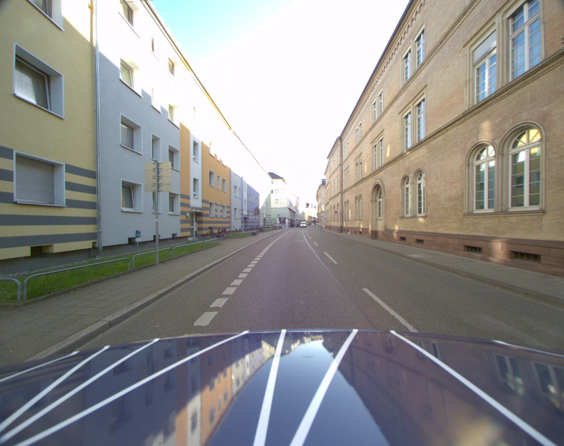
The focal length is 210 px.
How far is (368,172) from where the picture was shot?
20126 millimetres

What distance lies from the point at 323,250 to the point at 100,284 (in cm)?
982

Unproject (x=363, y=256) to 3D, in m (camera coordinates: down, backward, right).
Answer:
(1.66, -10.52, 4.06)

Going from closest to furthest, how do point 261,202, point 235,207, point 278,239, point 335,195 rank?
point 278,239
point 235,207
point 335,195
point 261,202

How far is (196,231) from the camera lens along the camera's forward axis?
16.9 meters

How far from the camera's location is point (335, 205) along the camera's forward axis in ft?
116

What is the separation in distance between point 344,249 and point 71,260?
12.3 metres

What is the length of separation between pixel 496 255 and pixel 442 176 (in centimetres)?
432

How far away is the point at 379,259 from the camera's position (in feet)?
31.8

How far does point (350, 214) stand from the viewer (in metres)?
27.0

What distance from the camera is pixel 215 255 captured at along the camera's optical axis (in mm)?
10400

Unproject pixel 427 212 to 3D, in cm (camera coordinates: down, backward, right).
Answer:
(-55, -1115, 773)

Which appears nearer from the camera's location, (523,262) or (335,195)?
(523,262)

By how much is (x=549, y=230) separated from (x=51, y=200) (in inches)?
576

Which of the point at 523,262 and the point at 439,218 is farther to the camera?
the point at 439,218

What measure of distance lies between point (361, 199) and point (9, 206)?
77.6ft

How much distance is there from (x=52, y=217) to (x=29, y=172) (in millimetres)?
1331

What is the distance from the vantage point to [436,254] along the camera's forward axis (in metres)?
10.1

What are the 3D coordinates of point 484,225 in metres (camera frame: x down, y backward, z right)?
(0.09, -7.79, 7.55)

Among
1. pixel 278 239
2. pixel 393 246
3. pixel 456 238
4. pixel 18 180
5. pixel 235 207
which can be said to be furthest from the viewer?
pixel 235 207

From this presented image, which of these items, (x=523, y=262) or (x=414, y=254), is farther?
(x=414, y=254)

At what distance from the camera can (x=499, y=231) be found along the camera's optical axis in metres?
7.22

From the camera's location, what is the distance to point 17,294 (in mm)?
4257
